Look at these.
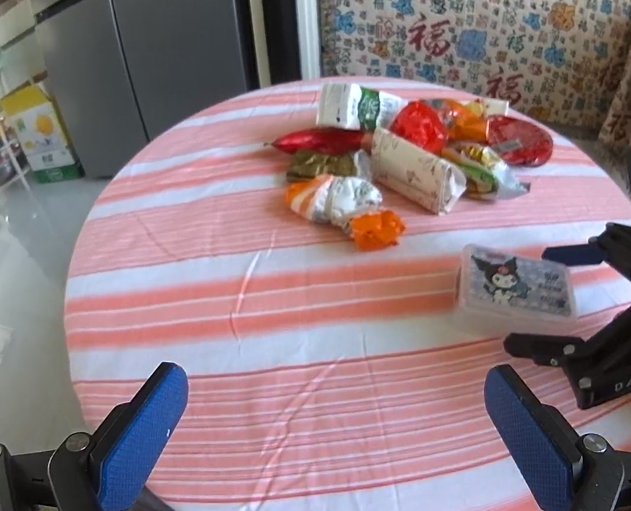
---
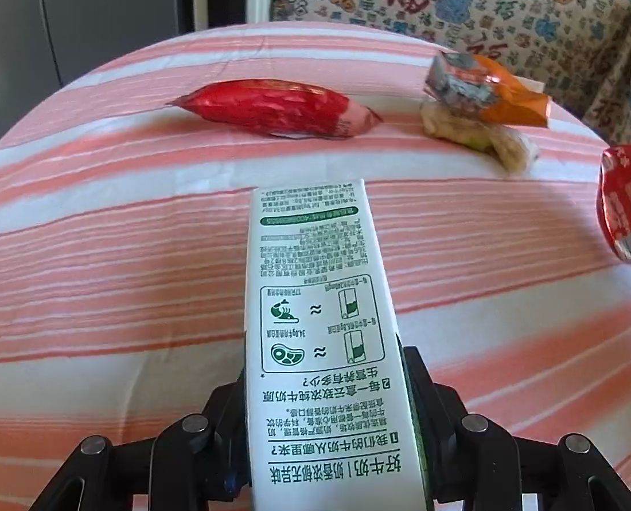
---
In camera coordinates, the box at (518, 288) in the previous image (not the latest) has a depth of 7.5 inches.
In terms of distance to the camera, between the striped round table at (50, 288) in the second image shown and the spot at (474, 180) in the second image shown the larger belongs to the spot at (474, 180) in the second image shown.
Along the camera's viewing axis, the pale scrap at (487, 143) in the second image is 7.9 inches out.
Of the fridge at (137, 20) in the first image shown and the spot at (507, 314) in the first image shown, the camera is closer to the spot at (507, 314) in the first image shown.
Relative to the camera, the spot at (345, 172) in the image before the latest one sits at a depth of 11.7 inches.
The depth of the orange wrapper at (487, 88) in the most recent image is 6.8 inches.
